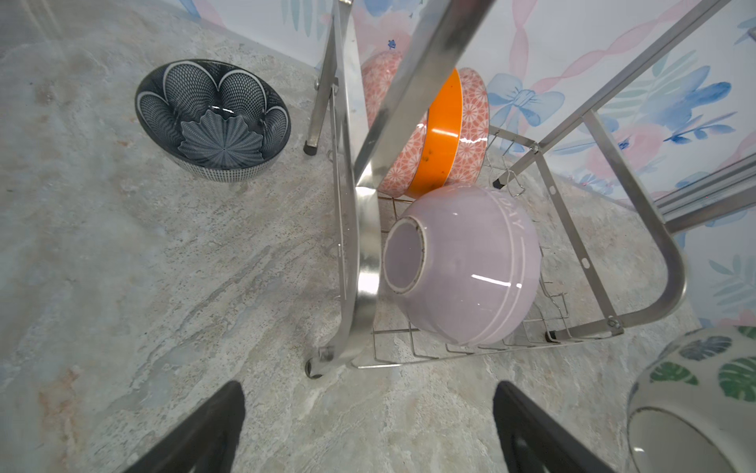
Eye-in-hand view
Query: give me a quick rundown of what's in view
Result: A metal dish rack stands on a marbled countertop, holding a large lilac bowl and some orange and patterned dishes on edge. A dark patterned bowl sits on the counter to the left, and a white piece with green leaf prints is partly visible at the lower right. The wall behind has a floral and ribbon pattern, and two dark gripper fingers show at the bottom edge.
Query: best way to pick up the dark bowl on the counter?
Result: Pinch the rim gently, one finger inside and one outside, then lift straight up
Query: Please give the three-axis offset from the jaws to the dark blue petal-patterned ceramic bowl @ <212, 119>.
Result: 15.5 centimeters left / 7.2 centimeters up / 22.8 centimeters forward
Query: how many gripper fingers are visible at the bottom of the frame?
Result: Two
